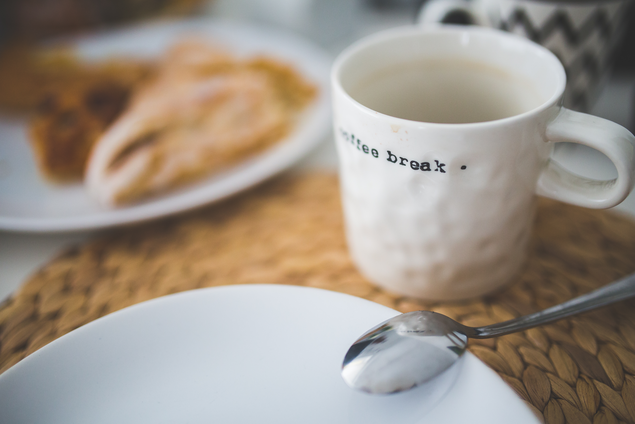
Question: How long is the rim of mug located at [445, 29], as best you can tell? Round it.
Answer: 4 inches.

Question: Tell me if the golden brown pastry crust located at [194, 123] would slide into a 6.4 inches opening without touching the sides. True or false?
Answer: True.

Question: Which of the rim of mug located at [445, 29] and the golden brown pastry crust located at [194, 123] is the camera farther from?
Answer: The golden brown pastry crust.

Question: Quick one: depth of the black lettering "coffee break" located at [393, 156]? Round it.
Answer: 7 inches.

